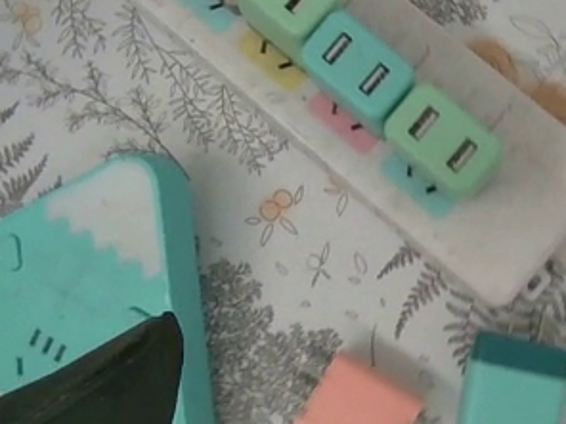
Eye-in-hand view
The picture puts the long white power strip seen at column 536, row 216 at a depth of 30.0 cm.
The long white power strip seen at column 536, row 216 lies at a distance from the surface at column 276, row 331 of about 12.6 cm.
From the lens, the surface at column 293, row 132 is about 32.6 cm away.
From the viewpoint of this photo, the surface at column 272, row 262 is 34.6 cm away.
